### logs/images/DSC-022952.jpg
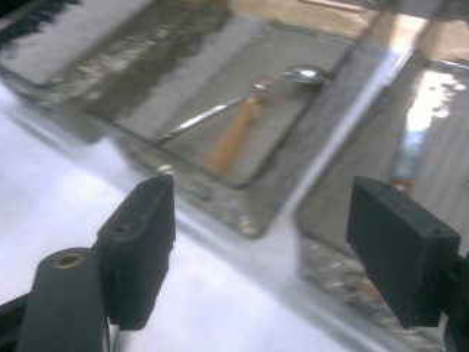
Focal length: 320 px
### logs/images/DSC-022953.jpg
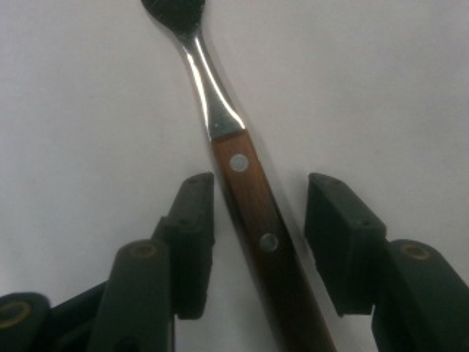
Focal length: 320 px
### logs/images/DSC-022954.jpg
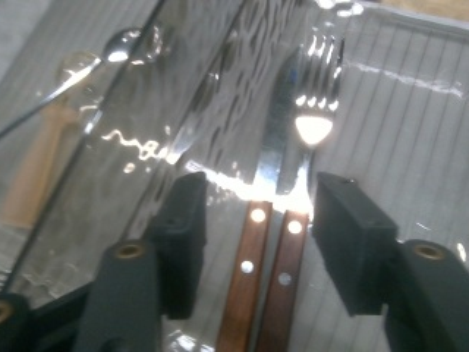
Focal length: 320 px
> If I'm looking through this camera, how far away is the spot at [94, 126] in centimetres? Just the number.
12.5
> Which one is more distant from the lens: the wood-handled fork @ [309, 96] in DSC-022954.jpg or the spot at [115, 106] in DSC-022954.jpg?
wood-handled fork @ [309, 96] in DSC-022954.jpg
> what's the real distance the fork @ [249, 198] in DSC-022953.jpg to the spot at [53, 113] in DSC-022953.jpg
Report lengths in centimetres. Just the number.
8.1
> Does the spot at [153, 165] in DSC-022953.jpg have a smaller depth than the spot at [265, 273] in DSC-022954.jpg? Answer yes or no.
Yes
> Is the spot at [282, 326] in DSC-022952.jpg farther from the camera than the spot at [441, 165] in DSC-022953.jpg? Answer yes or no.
Yes
